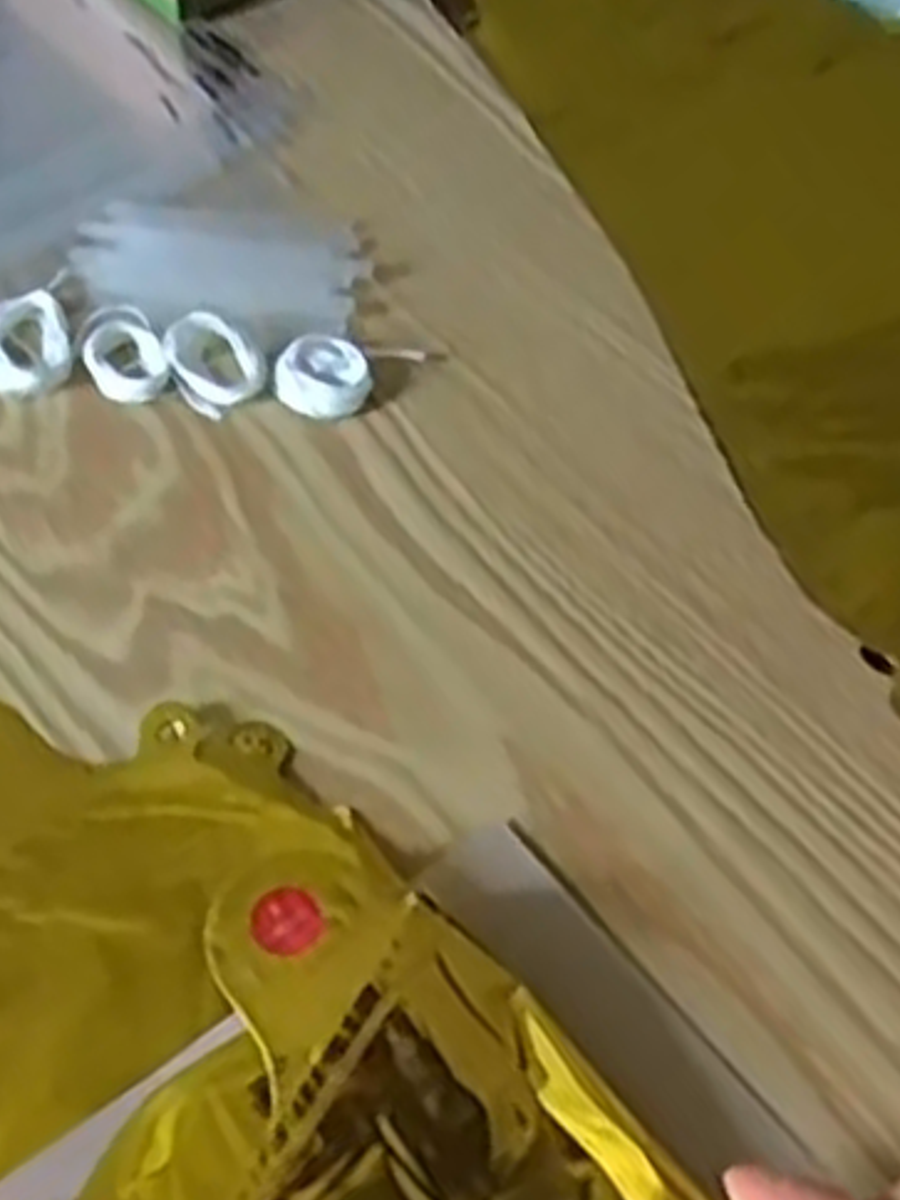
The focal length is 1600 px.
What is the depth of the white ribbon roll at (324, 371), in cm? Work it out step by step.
Endpoints: (273, 378), (374, 378)
Actual size ≈ 2.9 cm
Size in pixels = 374 − 273 = 101 px
Distance from the camera = focal length × actual size ÷ size in pixels = 1600 × 2.9 ÷ 101 = 45.9 cm
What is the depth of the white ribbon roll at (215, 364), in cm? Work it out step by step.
Endpoints: (190, 312), (237, 407)
Actual size ≈ 3.1 cm
Size in pixels = √((237 − 190)² + (407 − 312)²) = 106 px
Distance from the camera = focal length × actual size ÷ size in pixels = 1600 × 3.1 ÷ 106 = 46.8 cm
